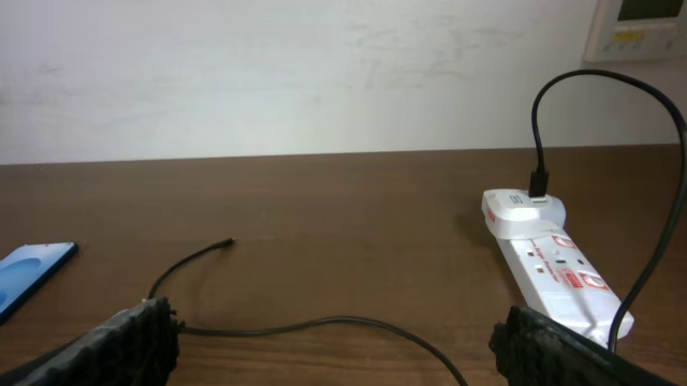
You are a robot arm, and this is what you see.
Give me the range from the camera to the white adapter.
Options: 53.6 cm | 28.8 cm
28.8 cm
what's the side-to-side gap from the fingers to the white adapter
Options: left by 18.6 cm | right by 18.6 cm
right by 18.6 cm
